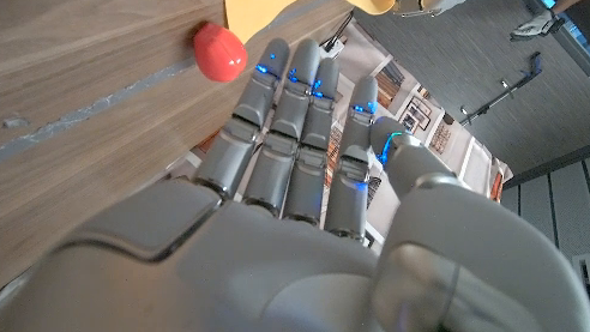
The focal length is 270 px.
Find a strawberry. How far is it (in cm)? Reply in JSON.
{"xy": [218, 49], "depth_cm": 29.9}
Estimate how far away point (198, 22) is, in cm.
30.5
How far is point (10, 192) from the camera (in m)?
0.253
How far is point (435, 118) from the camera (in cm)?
102.3
